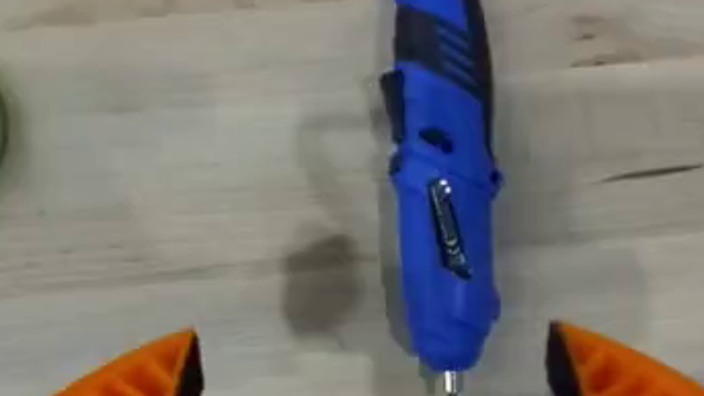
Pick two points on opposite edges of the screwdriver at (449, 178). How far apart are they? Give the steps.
Actual span ≈ 5.3 cm
Edge pixels: (391, 182), (499, 175)
Span in pixels = √((499 - 391)² + (182 - 175)²) = 108 px
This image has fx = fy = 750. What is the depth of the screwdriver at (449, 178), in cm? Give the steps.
Distance = focal length × actual span / span in pixels = 750 × 5.3 / 108 = 36.8 cm
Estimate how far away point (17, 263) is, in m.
0.403
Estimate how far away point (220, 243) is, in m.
0.402
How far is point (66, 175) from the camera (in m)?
0.396
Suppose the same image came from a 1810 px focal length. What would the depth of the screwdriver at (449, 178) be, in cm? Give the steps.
Distance = focal length × actual span / span in pixels = 1810 × 5.3 / 108 = 88.8 cm
